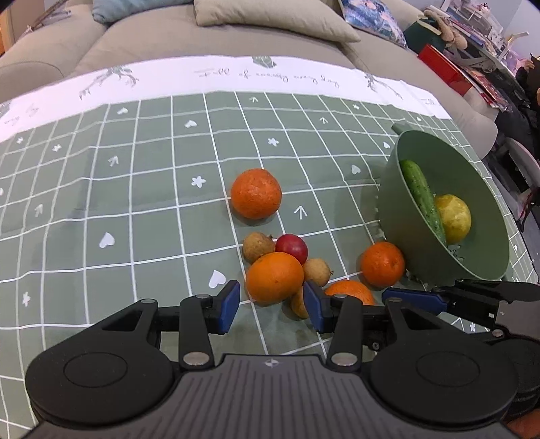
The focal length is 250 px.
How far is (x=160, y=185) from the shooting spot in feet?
0.770

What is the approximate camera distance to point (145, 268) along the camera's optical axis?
193 mm

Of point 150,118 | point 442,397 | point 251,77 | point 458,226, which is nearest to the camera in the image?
point 442,397

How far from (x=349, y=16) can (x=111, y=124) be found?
978 millimetres

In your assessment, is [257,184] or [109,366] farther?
[257,184]

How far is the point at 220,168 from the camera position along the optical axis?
0.260 metres

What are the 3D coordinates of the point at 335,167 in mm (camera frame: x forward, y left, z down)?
(300, -79, -71)

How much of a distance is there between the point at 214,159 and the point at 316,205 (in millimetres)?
121

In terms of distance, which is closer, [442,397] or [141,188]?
[442,397]

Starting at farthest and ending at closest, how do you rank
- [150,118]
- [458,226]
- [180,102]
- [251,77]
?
[251,77], [180,102], [150,118], [458,226]

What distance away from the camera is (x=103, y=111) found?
27.2 cm

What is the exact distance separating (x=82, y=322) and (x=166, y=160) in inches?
7.29

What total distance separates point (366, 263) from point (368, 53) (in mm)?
732

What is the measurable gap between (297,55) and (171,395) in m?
0.607

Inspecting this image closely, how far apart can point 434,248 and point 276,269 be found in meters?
0.135

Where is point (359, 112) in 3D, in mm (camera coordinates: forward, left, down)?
(392, -154, -198)

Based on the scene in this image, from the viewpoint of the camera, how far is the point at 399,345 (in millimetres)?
59

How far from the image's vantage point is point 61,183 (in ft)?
0.676

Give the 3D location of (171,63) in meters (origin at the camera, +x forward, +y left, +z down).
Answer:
(0.365, 0.183, -0.296)

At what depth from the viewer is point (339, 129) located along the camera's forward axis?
0.346 metres

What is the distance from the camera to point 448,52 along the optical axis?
957 mm

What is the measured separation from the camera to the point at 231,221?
0.232m

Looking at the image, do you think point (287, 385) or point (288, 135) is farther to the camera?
point (288, 135)
